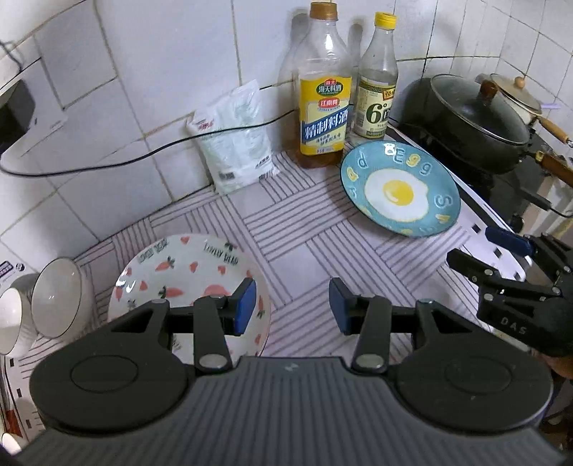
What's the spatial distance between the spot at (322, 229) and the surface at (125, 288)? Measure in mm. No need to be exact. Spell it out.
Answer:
two hundred fifty-four millimetres
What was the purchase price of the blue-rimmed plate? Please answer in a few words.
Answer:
Cannot be determined from the photo
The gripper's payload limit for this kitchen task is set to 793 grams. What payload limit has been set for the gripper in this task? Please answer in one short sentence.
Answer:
The payload limit is set to 793 grams.
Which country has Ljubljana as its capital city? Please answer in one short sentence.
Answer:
Ljubljana is the capital city of Slovenia.
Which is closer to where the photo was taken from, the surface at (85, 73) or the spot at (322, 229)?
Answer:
the surface at (85, 73)
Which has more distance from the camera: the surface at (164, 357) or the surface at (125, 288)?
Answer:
the surface at (125, 288)
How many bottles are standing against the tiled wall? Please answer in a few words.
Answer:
Two bottles
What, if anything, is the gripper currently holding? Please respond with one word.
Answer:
Nothing
